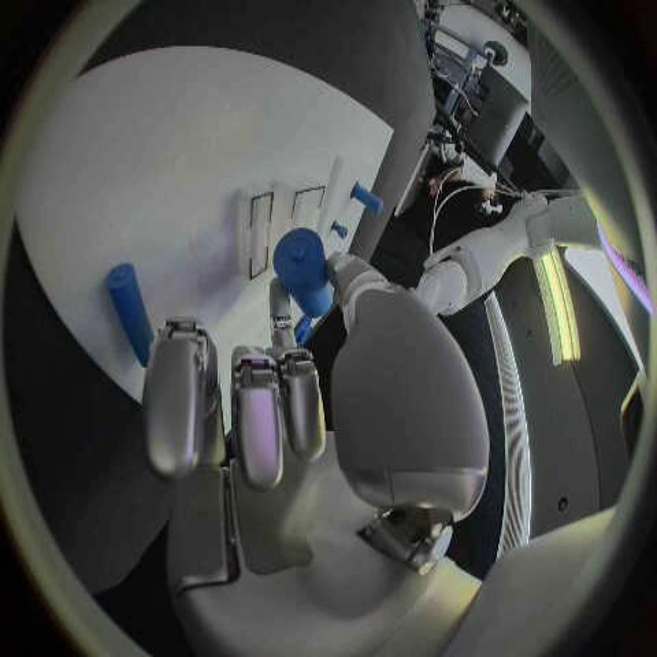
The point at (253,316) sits 19 centimeters from the camera.
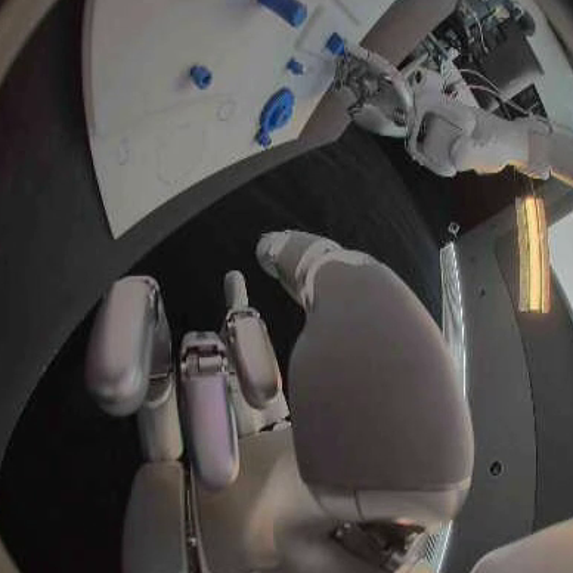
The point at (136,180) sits 15 centimeters from the camera.
